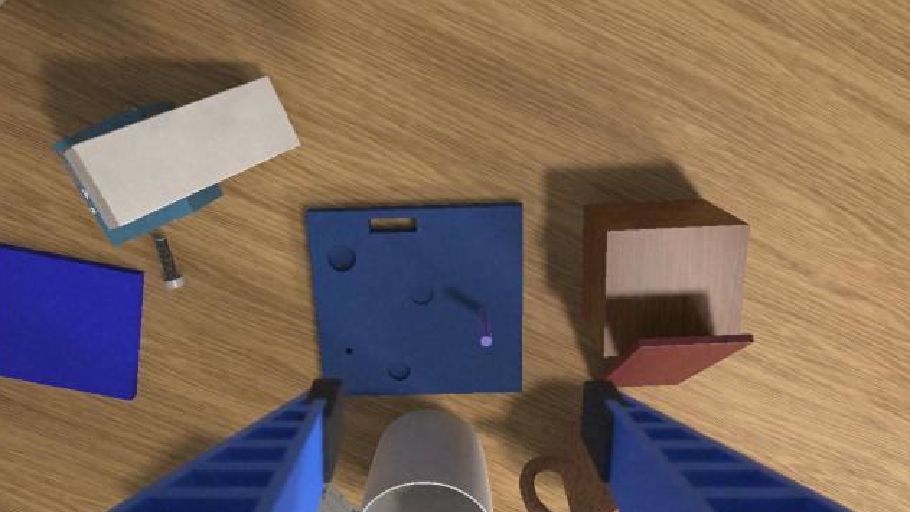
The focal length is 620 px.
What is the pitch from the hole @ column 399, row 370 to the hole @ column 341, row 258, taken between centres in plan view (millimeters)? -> Approximately 89 millimeters.
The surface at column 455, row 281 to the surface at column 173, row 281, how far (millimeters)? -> Approximately 184 millimeters.
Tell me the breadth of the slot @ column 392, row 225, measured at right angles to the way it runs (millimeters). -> Approximately 9 millimeters.
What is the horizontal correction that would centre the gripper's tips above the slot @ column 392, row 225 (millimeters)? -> Approximately 43 millimeters.
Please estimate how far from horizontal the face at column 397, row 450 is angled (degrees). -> Approximately 87°.
